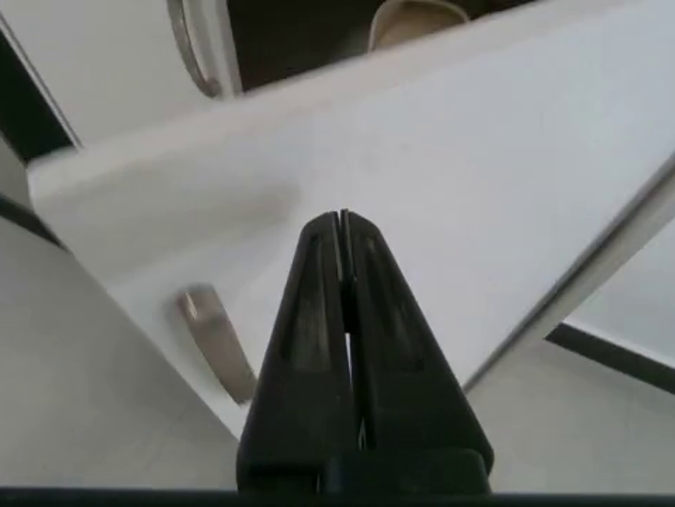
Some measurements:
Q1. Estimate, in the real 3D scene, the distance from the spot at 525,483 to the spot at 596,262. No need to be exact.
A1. Just about 25 inches.

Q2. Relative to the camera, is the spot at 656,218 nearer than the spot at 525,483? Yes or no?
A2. Yes.

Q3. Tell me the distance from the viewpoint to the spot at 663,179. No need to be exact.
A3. I'd estimate 9 inches.

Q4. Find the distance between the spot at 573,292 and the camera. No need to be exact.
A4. Maybe 13 inches.

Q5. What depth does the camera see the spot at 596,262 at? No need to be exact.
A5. Depth: 12 inches.

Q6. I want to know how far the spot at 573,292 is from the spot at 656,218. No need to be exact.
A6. Roughly 3 inches in a straight line.

